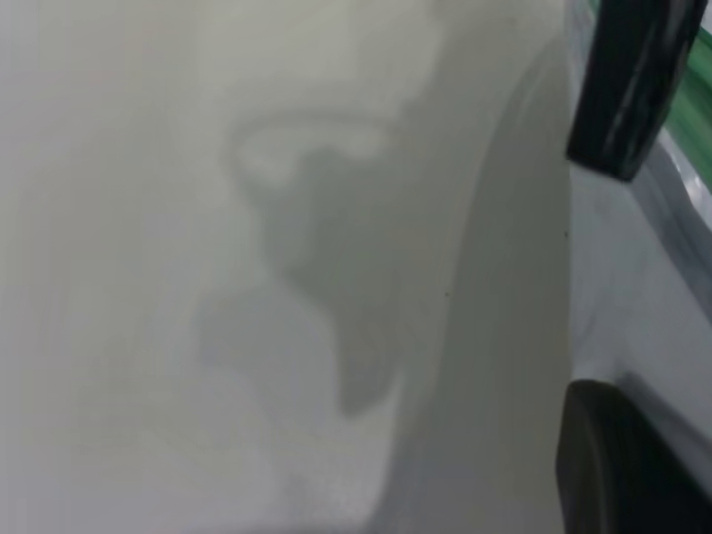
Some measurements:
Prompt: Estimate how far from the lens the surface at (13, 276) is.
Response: 25.4 cm

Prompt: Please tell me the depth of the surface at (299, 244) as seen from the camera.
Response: 27.2 cm

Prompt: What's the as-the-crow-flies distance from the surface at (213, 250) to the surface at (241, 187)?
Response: 3.0 cm

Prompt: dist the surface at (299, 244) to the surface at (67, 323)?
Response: 9.1 cm

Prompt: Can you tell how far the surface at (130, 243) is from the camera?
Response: 26.4 cm

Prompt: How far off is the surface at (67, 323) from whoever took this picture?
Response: 25.2 cm

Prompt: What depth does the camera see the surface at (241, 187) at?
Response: 27.7 cm

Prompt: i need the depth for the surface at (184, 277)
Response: 26.0 cm

